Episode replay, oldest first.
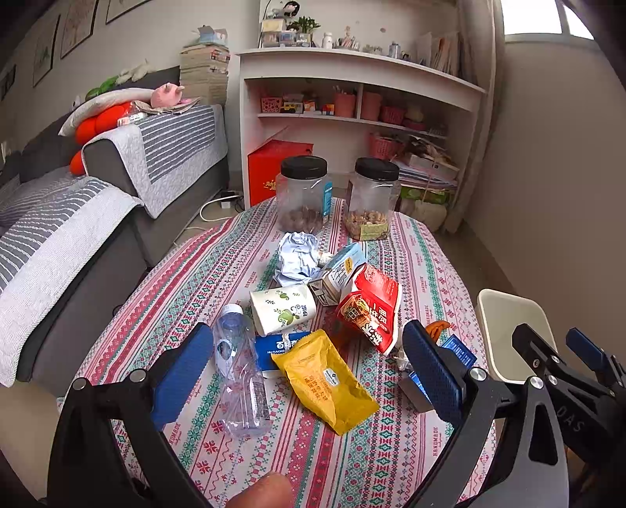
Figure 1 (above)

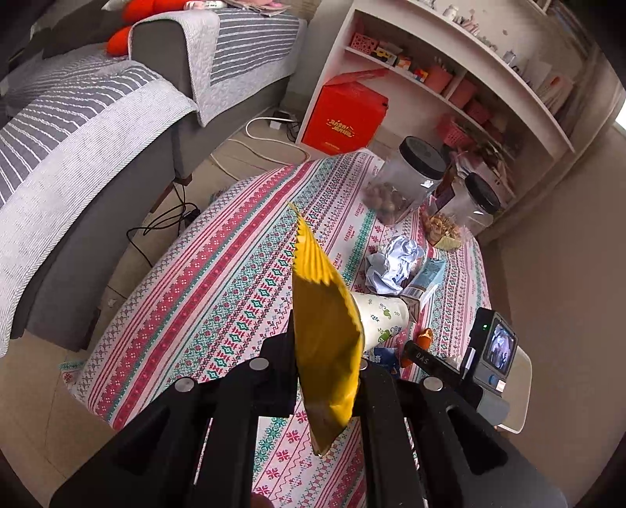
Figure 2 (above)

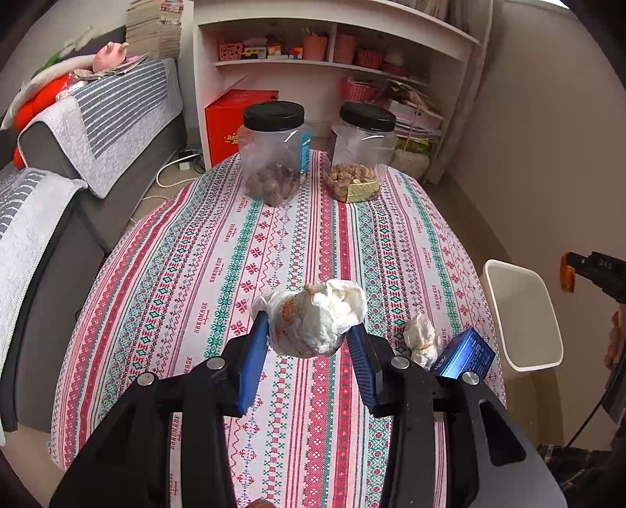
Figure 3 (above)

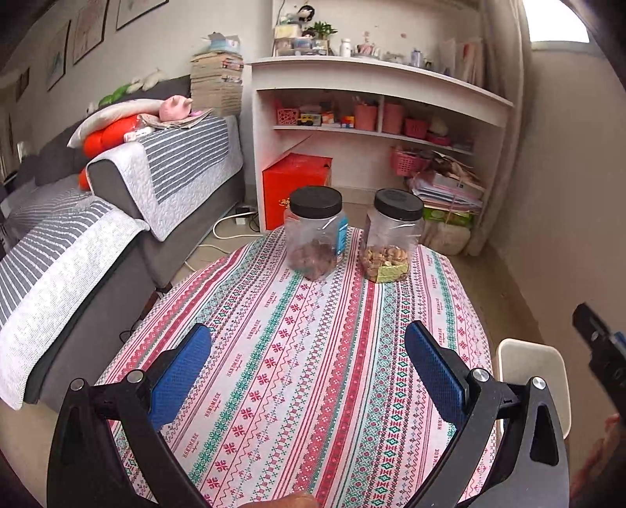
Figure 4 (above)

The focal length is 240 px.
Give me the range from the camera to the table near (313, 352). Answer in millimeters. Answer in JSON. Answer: {"value_mm": 349}
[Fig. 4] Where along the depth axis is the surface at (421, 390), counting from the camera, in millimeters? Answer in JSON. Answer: {"value_mm": 286}
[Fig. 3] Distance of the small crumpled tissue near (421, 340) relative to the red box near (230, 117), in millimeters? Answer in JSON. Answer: {"value_mm": 908}
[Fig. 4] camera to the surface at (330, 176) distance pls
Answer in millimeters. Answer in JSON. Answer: {"value_mm": 1151}
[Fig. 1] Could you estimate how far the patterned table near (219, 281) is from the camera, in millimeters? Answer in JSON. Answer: {"value_mm": 408}
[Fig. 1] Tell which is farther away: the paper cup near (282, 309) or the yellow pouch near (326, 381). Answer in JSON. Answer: {"value": "paper cup"}
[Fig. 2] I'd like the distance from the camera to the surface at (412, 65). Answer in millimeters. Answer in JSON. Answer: {"value_mm": 710}
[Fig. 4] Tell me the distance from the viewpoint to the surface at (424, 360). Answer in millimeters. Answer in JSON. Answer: {"value_mm": 87}
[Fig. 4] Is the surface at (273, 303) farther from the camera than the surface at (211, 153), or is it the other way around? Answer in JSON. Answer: {"value": "surface at (211, 153)"}
